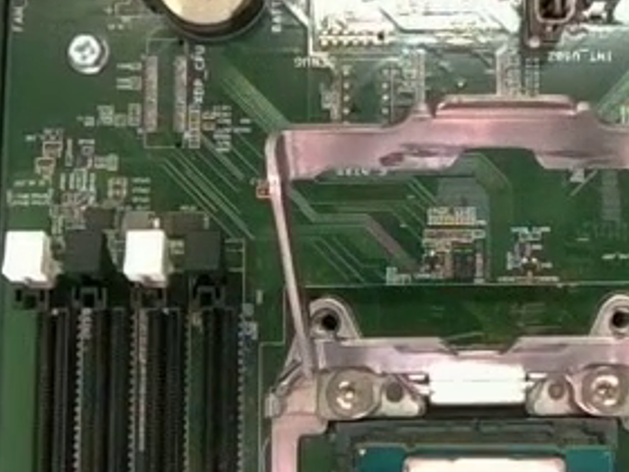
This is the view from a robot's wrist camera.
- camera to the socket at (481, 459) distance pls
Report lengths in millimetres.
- Roughly 159 millimetres
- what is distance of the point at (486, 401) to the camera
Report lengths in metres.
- Roughly 0.161 metres
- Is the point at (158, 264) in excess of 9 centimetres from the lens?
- Yes
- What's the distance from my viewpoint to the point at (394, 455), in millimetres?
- Roughly 160 millimetres
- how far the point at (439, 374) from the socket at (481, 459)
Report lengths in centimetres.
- Roughly 1.7 centimetres
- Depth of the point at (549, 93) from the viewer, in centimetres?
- Roughly 16.9 centimetres
